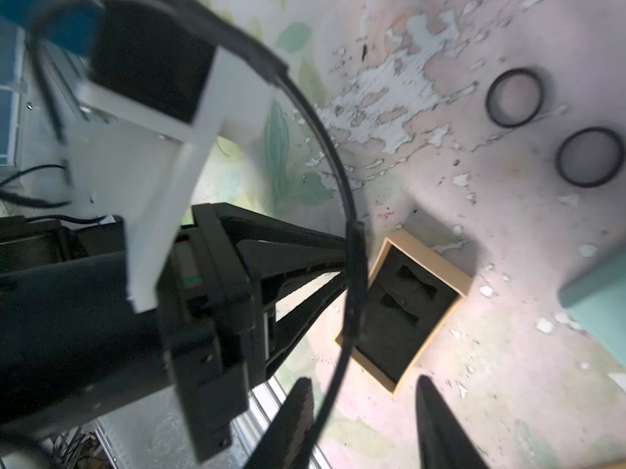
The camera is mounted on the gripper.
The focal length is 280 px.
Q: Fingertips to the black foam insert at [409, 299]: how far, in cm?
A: 7.2 centimetres.
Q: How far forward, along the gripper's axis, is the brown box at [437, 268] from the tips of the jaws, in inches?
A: 2.4 inches.
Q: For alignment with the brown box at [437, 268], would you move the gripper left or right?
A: Right.
